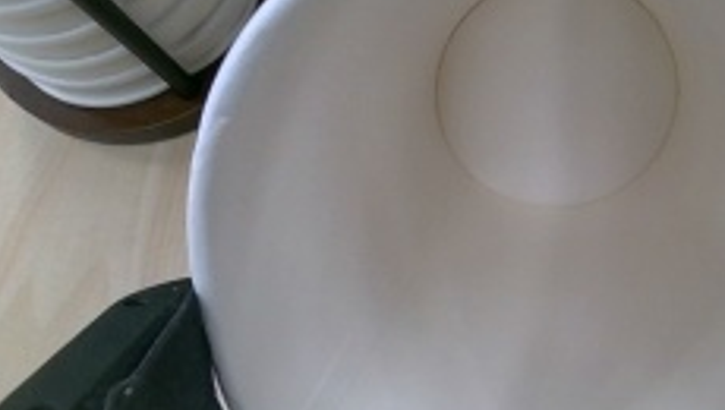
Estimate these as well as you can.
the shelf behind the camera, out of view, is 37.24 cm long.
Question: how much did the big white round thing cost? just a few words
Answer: can't tell from the photo

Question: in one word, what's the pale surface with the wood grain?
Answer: table

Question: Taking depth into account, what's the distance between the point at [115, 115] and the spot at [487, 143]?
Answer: 13.7 cm

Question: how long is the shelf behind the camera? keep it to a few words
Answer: 37.24 cm

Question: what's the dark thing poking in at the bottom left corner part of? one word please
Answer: gripper

